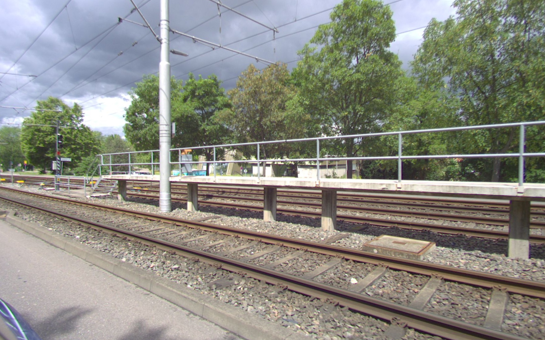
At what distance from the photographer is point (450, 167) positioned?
108 ft

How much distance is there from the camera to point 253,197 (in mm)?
13828

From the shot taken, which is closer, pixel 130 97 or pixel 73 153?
pixel 130 97

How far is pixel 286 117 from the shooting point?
2095cm

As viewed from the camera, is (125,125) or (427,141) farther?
(125,125)

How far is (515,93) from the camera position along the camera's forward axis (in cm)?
1604

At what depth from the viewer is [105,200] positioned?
1374 centimetres

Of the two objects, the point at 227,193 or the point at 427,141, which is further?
the point at 427,141

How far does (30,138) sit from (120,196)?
57844mm

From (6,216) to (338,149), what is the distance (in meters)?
16.3

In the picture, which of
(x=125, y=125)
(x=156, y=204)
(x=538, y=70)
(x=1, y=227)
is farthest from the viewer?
(x=125, y=125)

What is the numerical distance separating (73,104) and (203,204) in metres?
62.3

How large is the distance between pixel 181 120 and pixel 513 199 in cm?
2457

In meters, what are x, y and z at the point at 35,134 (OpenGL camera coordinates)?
(-46.01, 6.73, -59.43)

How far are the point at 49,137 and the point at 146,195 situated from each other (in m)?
53.7

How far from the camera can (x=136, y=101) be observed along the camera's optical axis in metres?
30.4

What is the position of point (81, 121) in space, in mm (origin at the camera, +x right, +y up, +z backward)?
(-38446, 9476, -61789)

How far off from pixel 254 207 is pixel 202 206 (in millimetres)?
2383

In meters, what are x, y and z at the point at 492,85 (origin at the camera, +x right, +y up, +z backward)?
(10.21, 3.83, -14.88)

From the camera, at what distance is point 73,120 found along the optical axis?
60743 mm

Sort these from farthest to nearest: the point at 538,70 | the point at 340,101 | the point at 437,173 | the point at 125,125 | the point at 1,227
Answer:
1. the point at 437,173
2. the point at 125,125
3. the point at 340,101
4. the point at 538,70
5. the point at 1,227

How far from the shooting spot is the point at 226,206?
423 inches

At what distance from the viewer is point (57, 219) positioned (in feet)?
29.0
